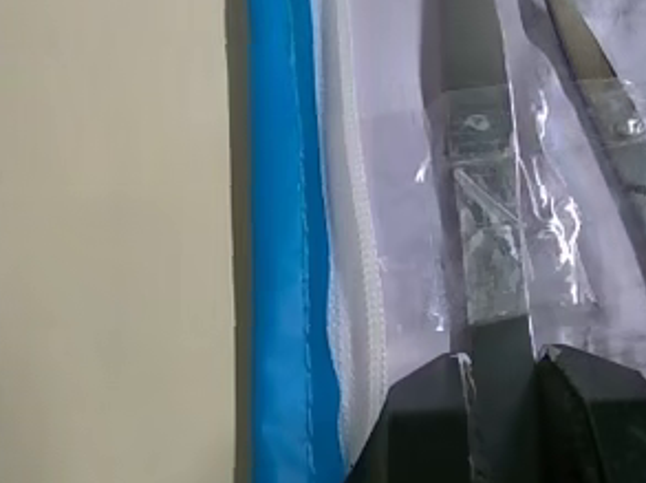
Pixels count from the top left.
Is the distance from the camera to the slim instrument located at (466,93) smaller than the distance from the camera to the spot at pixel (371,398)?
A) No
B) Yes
A) No
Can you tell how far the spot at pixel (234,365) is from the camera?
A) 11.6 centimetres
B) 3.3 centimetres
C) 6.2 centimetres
A) 11.6 centimetres
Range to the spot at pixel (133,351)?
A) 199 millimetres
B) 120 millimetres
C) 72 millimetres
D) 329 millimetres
B) 120 millimetres
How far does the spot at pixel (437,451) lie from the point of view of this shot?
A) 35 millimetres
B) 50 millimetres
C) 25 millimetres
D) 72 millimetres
D) 72 millimetres
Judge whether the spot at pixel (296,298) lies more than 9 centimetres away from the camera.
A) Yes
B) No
A) Yes
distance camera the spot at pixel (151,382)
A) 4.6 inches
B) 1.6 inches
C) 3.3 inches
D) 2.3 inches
A) 4.6 inches
